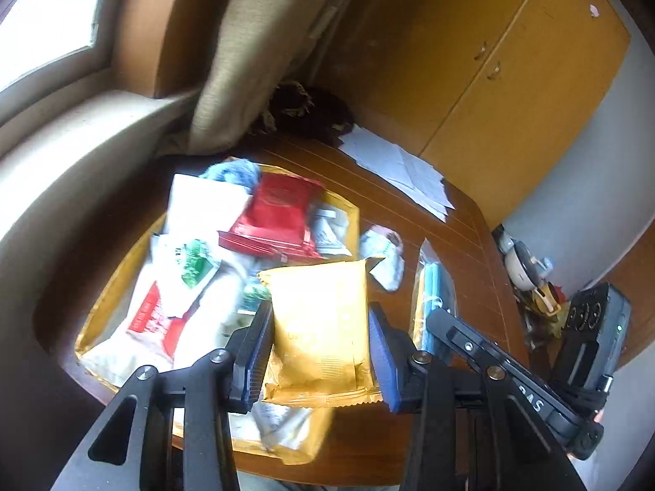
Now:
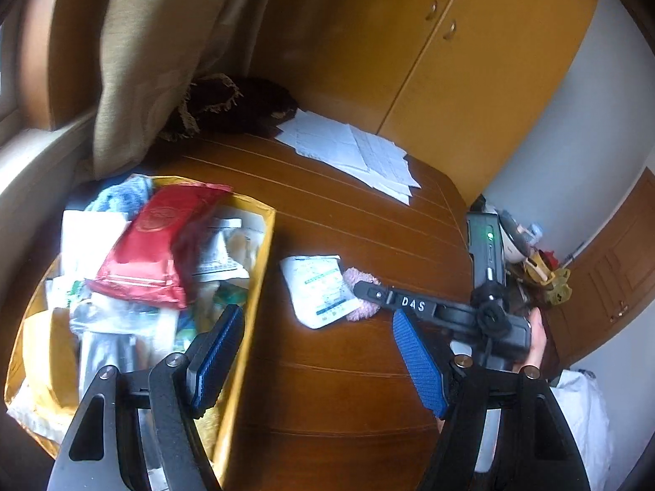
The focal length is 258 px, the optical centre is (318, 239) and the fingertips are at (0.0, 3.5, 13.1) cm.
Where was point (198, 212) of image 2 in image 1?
[308, 198]
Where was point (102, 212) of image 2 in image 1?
[220, 182]
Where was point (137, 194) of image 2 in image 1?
[249, 174]
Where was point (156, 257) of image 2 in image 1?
[292, 226]
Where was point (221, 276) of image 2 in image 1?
[331, 251]
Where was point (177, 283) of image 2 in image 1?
[312, 248]
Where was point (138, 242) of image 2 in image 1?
[269, 212]
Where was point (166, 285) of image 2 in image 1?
[303, 249]
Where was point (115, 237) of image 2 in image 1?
[241, 205]
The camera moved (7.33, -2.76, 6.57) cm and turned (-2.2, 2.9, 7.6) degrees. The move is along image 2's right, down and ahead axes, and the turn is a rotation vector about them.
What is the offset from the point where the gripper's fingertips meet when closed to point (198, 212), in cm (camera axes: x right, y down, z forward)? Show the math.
Same point in image 1: (308, 198)
Lens distortion: too large to triangulate
Estimated depth ≈ 19.8 cm
Right of the camera ≈ -10.1 cm
Down from the camera ≈ -2.3 cm
Offset = (right, down, depth) - fingertips = (-10.1, -2.3, 19.8) - (0.0, 3.5, 13.1) = (-10.1, -5.8, 6.7) cm
Between the fingers? no
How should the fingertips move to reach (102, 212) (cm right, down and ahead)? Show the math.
Same point in image 1: (220, 182)
Lens distortion: too large to triangulate
Estimated depth ≈ 16.2 cm
Right of the camera ≈ -18.6 cm
Down from the camera ≈ -2.4 cm
Offset = (right, down, depth) - fingertips = (-18.6, -2.4, 16.2) - (0.0, 3.5, 13.1) = (-18.6, -5.9, 3.1) cm
Between the fingers? no
